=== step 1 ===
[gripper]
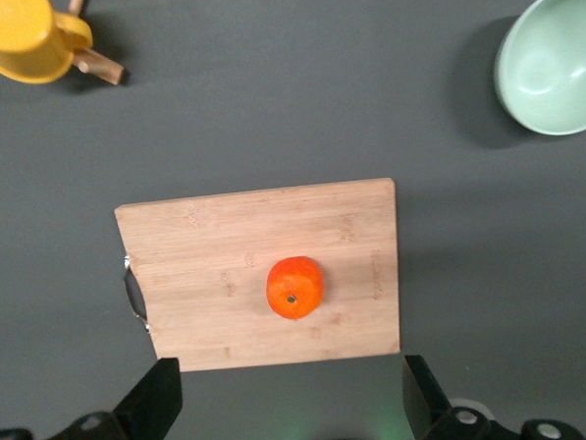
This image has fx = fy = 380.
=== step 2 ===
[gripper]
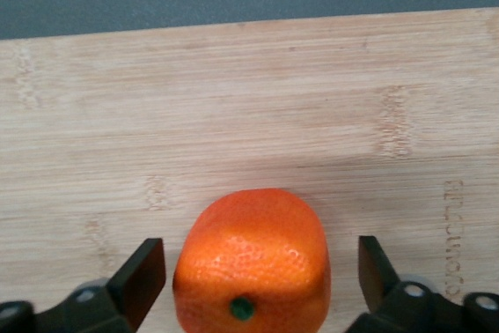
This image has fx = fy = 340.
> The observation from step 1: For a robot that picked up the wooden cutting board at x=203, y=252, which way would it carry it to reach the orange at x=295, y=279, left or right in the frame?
right
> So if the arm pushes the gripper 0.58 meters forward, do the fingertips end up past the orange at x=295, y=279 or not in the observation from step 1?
yes
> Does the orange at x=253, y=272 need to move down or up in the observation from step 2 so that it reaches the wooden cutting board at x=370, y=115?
up
